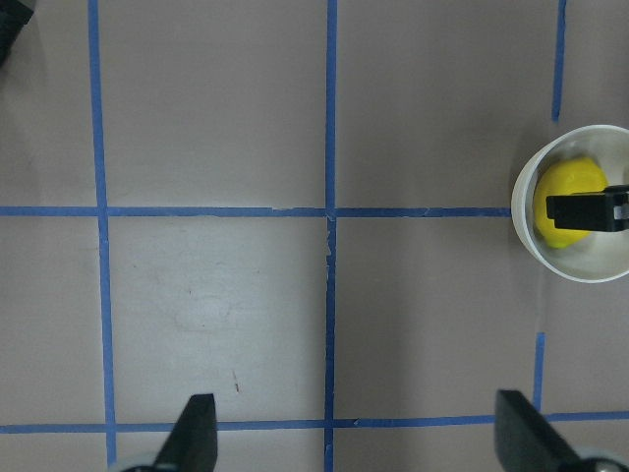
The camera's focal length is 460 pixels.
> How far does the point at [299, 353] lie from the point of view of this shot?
50.6 centimetres.
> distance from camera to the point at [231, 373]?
50.5 centimetres.
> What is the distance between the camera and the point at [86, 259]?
48.3 centimetres.
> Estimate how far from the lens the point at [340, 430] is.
51.8 centimetres.
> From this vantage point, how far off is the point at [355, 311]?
50.4 centimetres.
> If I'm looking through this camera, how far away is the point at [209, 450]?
13.8 centimetres.
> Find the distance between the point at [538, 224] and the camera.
47.4 centimetres.
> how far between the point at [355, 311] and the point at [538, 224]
21.2 centimetres.
